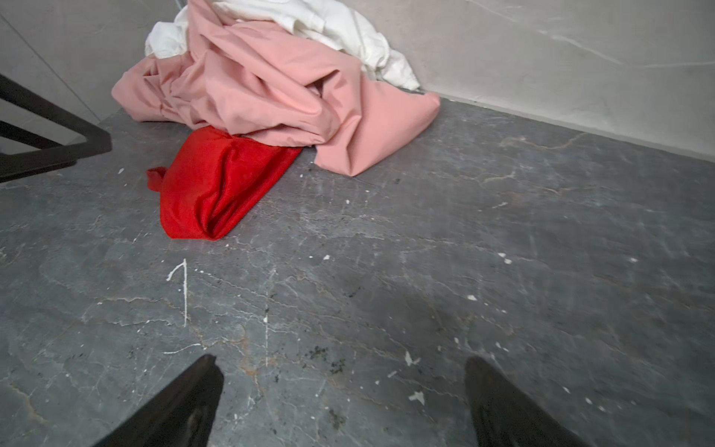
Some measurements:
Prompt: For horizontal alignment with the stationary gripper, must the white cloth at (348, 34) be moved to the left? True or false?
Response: true

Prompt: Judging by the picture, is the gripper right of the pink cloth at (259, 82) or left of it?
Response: right

